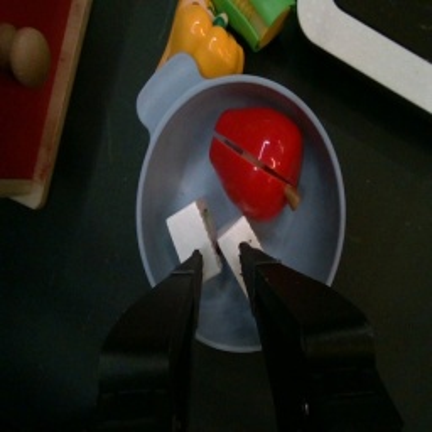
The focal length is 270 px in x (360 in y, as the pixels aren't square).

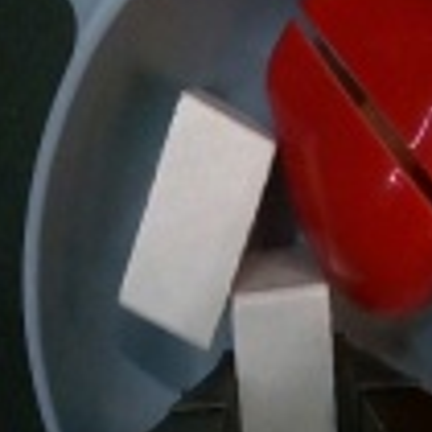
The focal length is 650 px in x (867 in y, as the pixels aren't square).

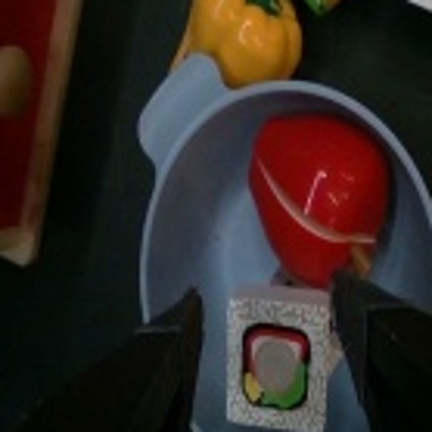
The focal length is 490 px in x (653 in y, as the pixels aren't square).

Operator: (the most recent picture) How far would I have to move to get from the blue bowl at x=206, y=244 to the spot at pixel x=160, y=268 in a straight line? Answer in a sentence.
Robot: My estimate is 36 mm.
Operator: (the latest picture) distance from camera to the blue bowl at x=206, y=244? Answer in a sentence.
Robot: The camera is 241 mm from the blue bowl at x=206, y=244.
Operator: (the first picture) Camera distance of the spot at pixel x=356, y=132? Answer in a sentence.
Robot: The spot at pixel x=356, y=132 sits about 201 mm away.
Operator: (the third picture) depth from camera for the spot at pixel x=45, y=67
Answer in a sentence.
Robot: The camera is 271 mm from the spot at pixel x=45, y=67.
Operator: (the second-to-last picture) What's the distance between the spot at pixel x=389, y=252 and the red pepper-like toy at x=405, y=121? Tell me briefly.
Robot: About 20 mm apart.
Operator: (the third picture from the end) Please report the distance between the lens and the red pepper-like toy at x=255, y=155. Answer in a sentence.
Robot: Its depth is about 154 mm.
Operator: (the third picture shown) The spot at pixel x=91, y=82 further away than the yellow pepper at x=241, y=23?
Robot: Yes
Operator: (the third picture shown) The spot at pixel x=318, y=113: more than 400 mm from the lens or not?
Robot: No
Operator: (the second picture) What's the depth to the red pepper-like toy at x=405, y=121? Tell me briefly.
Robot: Somewhere near 124 mm.
